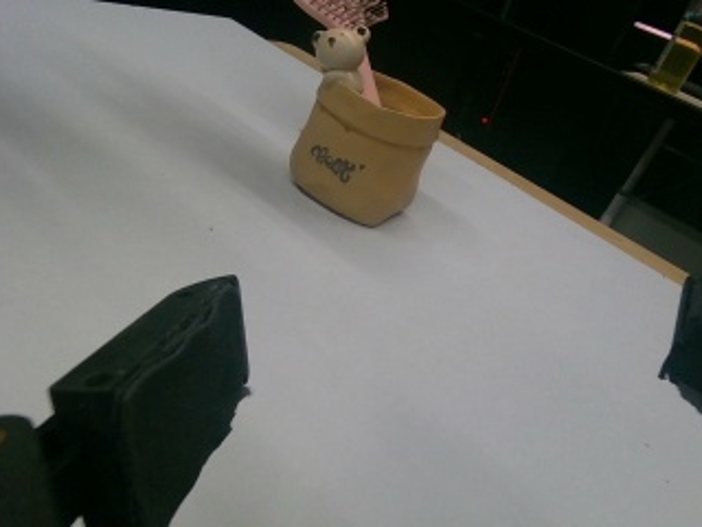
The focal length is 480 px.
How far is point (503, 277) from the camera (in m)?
0.310
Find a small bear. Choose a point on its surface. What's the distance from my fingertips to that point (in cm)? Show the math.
Where the fingertips would meet: at (455, 300), depth ≈ 11.2 cm
Small bear: at (338, 45), depth ≈ 26.3 cm
Ahead = object depth - fingertip depth = 26.3 - 11.2 = 15.1 cm
Right of the fingertips ≈ -5.2 cm
Down from the fingertips ≈ -13.0 cm
Distance = √(ahead² + right² + down²) = √(15.1² + (-5.2)² + (-13.0)²) = 20.6 cm
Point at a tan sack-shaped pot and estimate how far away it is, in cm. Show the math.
Position in the image: (363, 148)
Edge pixels: (308, 121), (420, 171)
Span in the image = √((420 - 308)² + (171 - 121)²) = 123 px
Real span ≈ 7.5 cm
Distance = focal length · real span / span in the image = 480 · 7.5 / 123 = 29.3 cm
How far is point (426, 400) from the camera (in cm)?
20.3
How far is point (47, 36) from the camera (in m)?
0.377
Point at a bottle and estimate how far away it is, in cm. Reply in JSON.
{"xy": [694, 31], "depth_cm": 106.7}
